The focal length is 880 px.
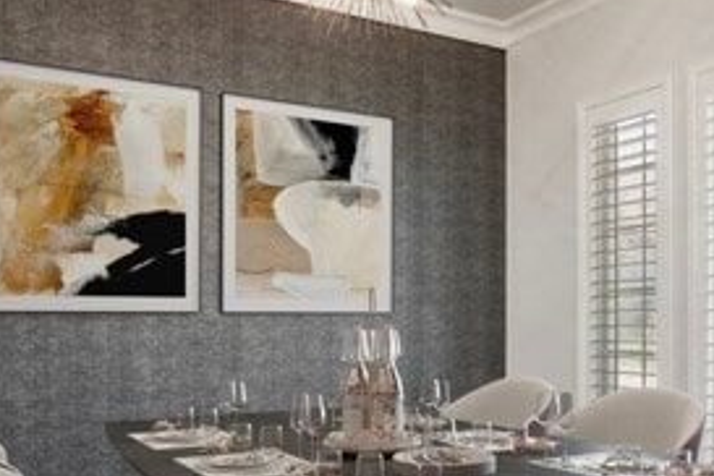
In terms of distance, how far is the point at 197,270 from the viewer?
411cm

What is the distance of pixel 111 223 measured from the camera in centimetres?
393

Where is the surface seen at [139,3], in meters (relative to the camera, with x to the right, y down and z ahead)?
(-0.95, -1.02, 4.13)

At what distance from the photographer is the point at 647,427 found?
2.78 metres

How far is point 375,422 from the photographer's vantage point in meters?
2.37

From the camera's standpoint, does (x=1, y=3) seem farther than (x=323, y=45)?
No

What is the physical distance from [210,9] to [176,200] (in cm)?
93

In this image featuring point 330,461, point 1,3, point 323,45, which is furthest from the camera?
point 323,45

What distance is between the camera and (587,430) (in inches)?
116

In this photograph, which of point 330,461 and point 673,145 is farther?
point 673,145

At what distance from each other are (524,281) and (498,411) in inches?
61.1

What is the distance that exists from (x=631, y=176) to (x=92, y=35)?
2.53 m

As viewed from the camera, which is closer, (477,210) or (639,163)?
(639,163)

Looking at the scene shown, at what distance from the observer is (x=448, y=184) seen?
4.88 meters

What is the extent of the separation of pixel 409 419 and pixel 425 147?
229cm

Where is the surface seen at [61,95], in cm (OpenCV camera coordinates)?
(-123, -58, 389)

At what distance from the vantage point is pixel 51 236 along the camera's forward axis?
12.5 feet

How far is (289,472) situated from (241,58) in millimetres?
2736

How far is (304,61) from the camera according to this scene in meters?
4.51

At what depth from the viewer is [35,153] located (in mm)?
3820

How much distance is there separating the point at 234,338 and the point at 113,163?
3.11 feet

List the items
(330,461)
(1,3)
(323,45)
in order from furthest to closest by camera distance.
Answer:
(323,45)
(1,3)
(330,461)

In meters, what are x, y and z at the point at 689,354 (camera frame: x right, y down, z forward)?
(1.47, 0.51, 3.73)
